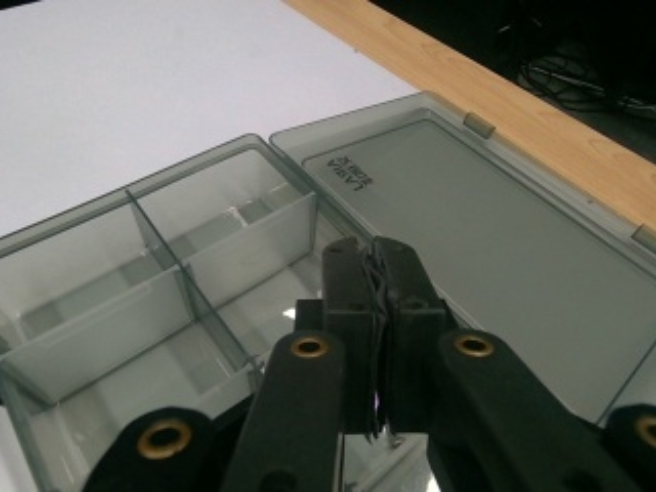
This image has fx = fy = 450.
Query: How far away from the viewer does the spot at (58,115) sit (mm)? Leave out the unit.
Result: 273
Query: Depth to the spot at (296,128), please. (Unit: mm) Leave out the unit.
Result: 262
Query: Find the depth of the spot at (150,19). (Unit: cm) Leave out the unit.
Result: 35.0
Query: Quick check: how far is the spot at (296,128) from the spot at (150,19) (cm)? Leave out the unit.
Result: 18.6
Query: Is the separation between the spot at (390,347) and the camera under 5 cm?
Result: No.
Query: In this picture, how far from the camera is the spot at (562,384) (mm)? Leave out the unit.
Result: 186
